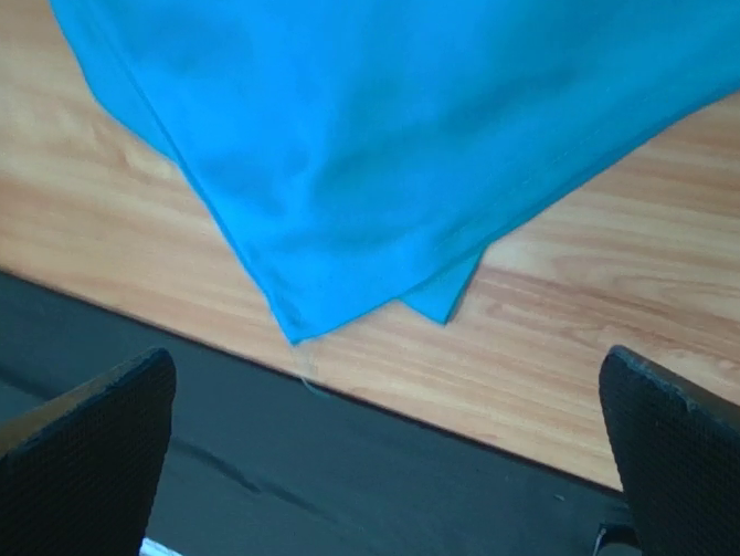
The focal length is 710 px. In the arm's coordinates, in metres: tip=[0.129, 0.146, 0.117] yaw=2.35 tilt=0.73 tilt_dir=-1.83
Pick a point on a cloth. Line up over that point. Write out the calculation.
Cloth: at (390, 45)
Where the gripper would land: (528, 242)
Offset right in the picture ≈ -0.043 m
Offset up in the picture ≈ 0.065 m
Picture right, in the arm's axes = (cos(yaw), sin(yaw)) = (cos(2.35), sin(2.35)) = (-0.703, 0.711)
Picture up, in the arm's axes = (-sin(yaw), cos(yaw)) = (-0.711, -0.703)
Move = offset right * picture right + offset up * picture up = -0.043 * (-0.703, 0.711) + 0.065 * (-0.711, -0.703) = (-0.016, -0.076) m
Goal = tip + move = (0.129, 0.146) + (-0.016, -0.076) = (0.113, 0.070) m
Distance to move = sqrt((-0.016)^2 + (-0.076)^2) = 0.078 m
Already lined up (within 0.02 m)? 0.078 >= 0.02, so no
